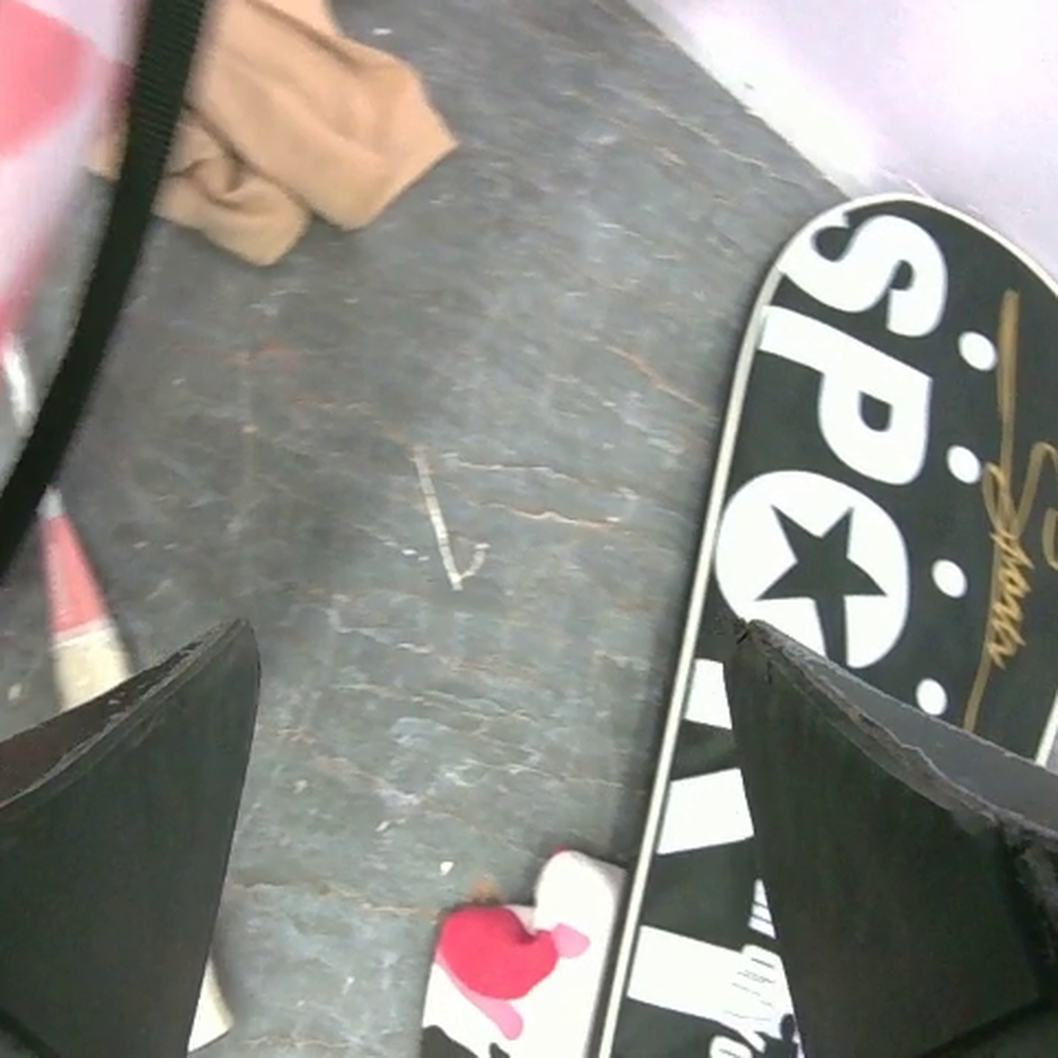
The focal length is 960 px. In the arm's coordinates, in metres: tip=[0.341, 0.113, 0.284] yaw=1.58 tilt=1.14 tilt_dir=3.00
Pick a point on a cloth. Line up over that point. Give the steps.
Cloth: at (316, 133)
Going straight down, the gripper lands at: (295, 712)
Gap right in the picture: about -0.008 m, ignoring height (the point only appears right of the landing spot because of the viewpoint)
Gap up in the picture: about 0.250 m
Picture right, in the arm's axes = (cos(yaw), sin(yaw)) = (cos(1.58), sin(1.58)) = (-0.009, 1.000)
Picture up, in the arm's axes = (-sin(yaw), cos(yaw)) = (-1.000, -0.009)
Move = gap right * picture right + gap up * picture up = -0.008 * (-0.009, 1.000) + 0.250 * (-1.000, -0.009) = (-0.250, -0.010) m
Target = tip + move = (0.341, 0.113) + (-0.250, -0.010) = (0.091, 0.103) m
Distance to move = sqrt((-0.250)^2 + (-0.010)^2) = 0.250 m
Lined up already (within 0.02 m)? 0.250 >= 0.02, so no
